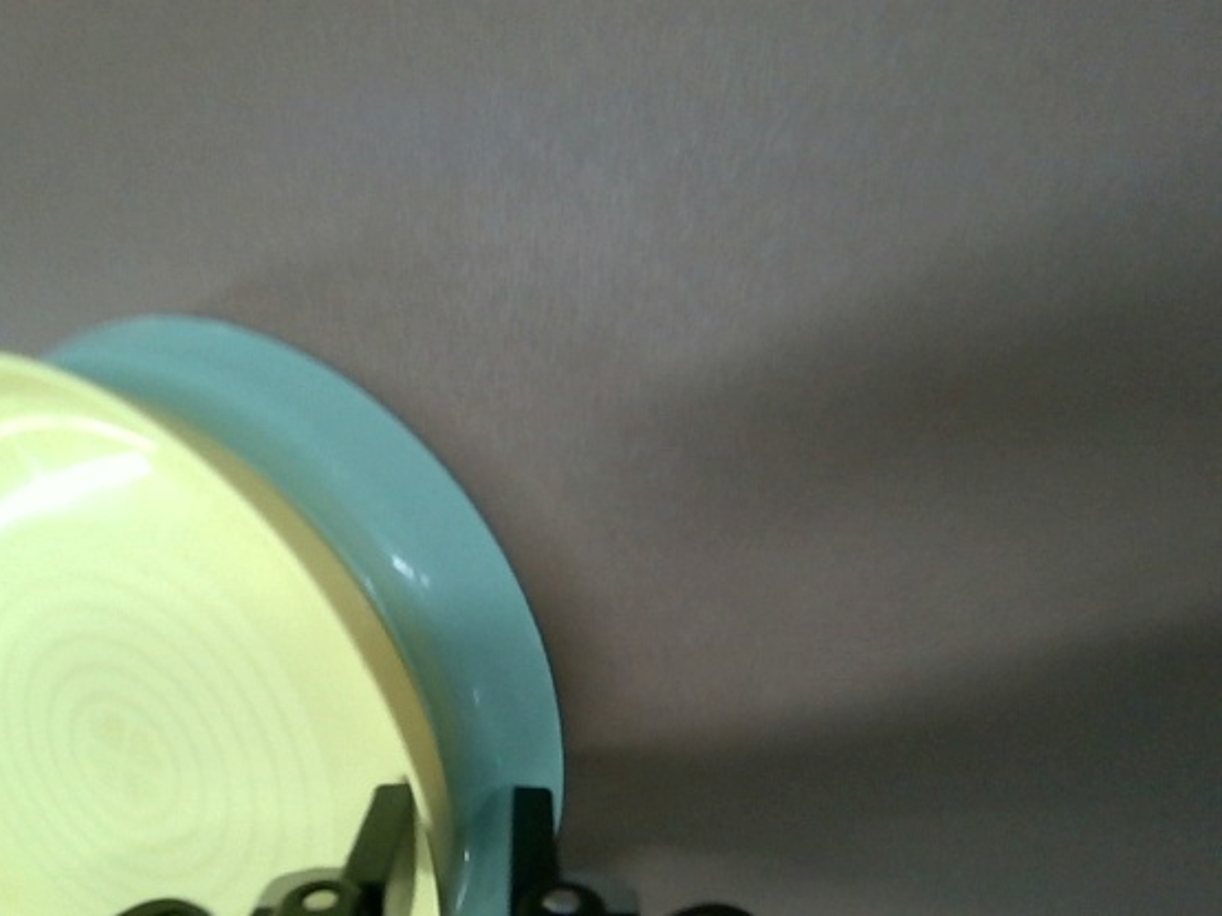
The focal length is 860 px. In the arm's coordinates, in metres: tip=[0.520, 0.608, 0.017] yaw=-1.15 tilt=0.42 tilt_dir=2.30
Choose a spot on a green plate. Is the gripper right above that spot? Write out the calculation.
Green plate: at (406, 549)
Where the gripper would land: (466, 842)
Offset right in the image ≈ -0.017 m
Offset up in the image ≈ 0.055 m
Image right, in the arm's axes = (cos(yaw), sin(yaw)) = (cos(-1.15), sin(-1.15)) = (0.408, -0.913)
Image up, in the arm's axes = (-sin(yaw), cos(yaw)) = (0.913, 0.408)
Move = offset right * image right + offset up * image up = -0.017 * (0.408, -0.913) + 0.055 * (0.913, 0.408) = (0.043, 0.038) m
New position = tip + move = (0.520, 0.608) + (0.043, 0.038) = (0.563, 0.646) m
Distance to move = sqrt(0.043^2 + 0.038^2) = 0.057 m
Lined up (within 0.02 m)? 0.057 >= 0.02, so no
